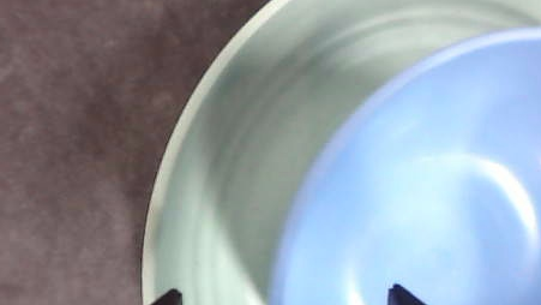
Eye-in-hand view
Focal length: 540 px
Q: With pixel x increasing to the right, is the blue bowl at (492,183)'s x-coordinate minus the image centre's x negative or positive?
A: positive
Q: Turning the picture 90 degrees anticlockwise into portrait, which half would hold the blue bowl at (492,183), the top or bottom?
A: top
